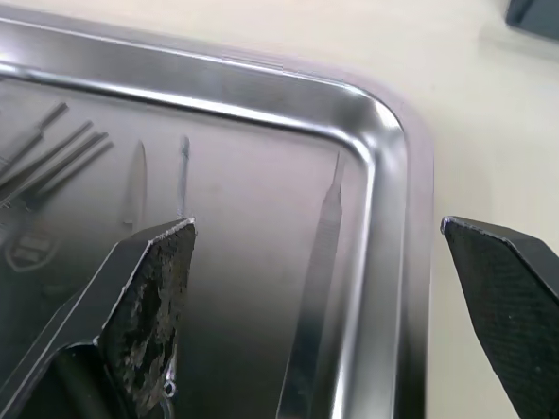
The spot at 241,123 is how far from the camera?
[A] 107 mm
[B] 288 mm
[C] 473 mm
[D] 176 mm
[D]
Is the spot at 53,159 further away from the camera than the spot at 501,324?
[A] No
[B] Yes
[B]
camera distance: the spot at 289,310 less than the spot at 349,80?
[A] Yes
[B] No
[A]
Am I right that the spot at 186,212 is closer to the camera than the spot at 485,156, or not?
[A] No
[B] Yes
[B]
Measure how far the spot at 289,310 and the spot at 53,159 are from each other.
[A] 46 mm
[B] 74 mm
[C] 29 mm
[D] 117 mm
[D]
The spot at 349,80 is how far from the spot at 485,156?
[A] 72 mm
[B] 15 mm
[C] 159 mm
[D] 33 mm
[A]
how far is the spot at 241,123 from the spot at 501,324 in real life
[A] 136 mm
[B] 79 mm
[A]
